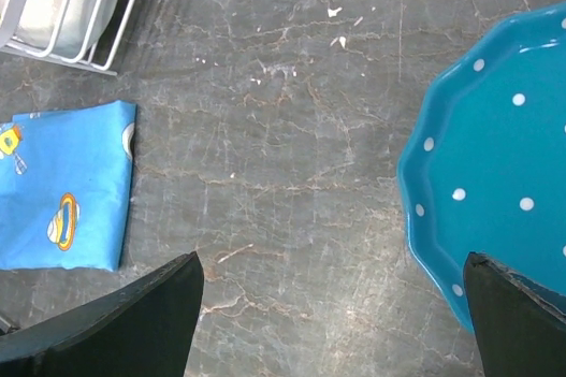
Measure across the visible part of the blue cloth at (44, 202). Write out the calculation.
Actual size ≈ 14.5 cm
Edge pixels: (40, 266), (50, 112)
Size in the image = √((50 − 40)² + (266 − 112)²) = 154 px
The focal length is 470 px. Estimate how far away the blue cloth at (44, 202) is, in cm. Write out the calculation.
Depth = focal length × actual size ÷ size in the image = 470 × 14.5 ÷ 154 = 44.3 cm
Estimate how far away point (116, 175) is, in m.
0.39
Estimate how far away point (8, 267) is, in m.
0.41
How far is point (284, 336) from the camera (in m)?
0.32
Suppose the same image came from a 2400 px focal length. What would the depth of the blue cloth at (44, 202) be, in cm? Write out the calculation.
Depth = focal length × actual size ÷ size in the image = 2400 × 14.5 ÷ 154 = 226.0 cm
